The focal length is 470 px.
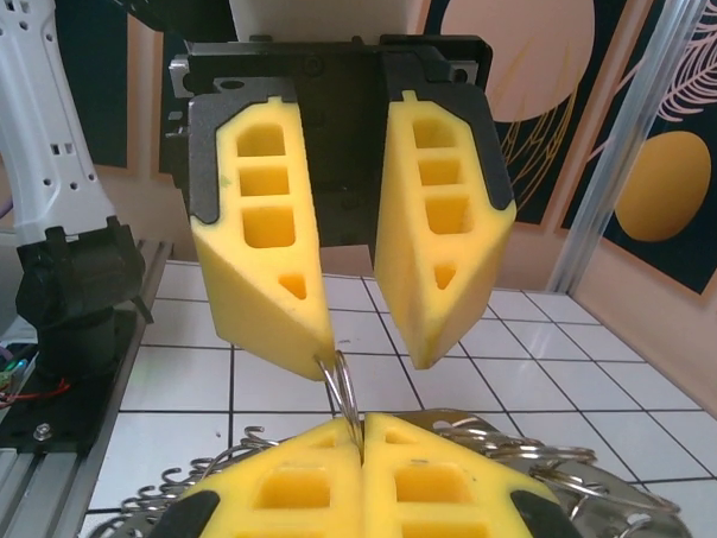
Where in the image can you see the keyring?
(343, 385)

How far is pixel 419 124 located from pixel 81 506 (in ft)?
1.20

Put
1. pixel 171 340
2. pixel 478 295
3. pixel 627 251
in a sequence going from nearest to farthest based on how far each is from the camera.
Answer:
1. pixel 478 295
2. pixel 171 340
3. pixel 627 251

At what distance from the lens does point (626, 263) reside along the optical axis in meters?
0.80

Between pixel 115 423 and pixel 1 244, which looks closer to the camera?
pixel 115 423

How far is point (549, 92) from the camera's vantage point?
756 millimetres

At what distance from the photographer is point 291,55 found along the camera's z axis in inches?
5.00

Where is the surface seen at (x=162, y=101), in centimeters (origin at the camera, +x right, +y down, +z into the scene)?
(-26.9, -22.9, 63.5)

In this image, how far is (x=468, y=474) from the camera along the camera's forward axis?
6.8cm

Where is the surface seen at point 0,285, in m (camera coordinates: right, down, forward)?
(-0.429, 0.020, 0.551)

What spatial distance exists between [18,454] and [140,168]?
1.411 feet

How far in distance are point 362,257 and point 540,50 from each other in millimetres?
425

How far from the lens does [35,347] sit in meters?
0.46

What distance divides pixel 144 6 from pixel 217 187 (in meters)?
0.17

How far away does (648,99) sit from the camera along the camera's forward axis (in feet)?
2.52

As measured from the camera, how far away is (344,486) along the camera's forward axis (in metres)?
0.07

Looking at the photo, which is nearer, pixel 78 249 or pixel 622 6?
pixel 78 249

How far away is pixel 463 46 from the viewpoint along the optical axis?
0.15 meters
